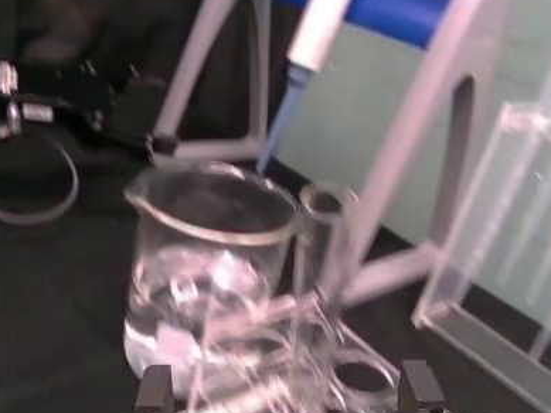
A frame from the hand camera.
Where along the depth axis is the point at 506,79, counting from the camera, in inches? It's 30.6 inches away.
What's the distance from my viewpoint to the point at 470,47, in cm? Somewhere near 40.1 centimeters.
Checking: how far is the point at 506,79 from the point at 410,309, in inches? ~17.6 inches
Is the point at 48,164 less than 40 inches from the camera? Yep.
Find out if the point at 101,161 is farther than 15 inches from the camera Yep.
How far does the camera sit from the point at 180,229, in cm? The depth is 27.2 centimeters.
